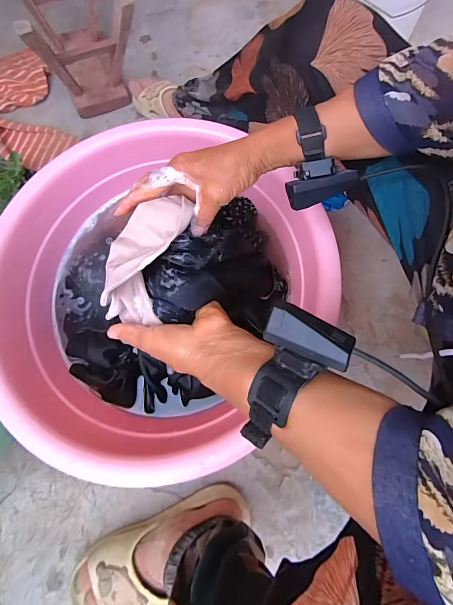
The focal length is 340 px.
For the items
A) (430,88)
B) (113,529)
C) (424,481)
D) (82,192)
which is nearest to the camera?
(424,481)

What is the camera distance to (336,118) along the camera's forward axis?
298 mm

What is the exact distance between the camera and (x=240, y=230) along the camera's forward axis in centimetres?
56.8

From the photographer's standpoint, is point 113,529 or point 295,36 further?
point 113,529

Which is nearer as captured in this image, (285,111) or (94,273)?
(285,111)

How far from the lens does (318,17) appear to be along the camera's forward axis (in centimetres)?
30.8

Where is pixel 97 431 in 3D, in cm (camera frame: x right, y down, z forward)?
(-15.7, 14.3, 46.6)

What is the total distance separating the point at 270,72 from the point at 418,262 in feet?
0.948

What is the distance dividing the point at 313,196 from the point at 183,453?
31.2 centimetres

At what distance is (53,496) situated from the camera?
0.613 meters

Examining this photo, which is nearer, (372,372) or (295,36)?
(295,36)

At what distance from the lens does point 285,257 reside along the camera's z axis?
57.4 cm

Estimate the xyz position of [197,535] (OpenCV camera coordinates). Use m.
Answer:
(-0.034, 0.253, 0.474)

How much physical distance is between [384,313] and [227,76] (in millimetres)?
477

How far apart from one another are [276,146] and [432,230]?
0.189 metres

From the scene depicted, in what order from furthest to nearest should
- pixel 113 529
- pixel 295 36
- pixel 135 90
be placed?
pixel 135 90, pixel 113 529, pixel 295 36

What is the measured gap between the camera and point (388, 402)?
274mm

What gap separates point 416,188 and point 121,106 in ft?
2.199

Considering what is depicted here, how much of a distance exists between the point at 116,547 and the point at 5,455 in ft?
0.772

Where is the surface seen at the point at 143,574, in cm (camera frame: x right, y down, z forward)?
(-10.4, 32.0, 52.1)

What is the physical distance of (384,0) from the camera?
520 mm

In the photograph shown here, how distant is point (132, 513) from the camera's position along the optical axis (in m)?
0.595

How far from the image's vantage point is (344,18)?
296 millimetres
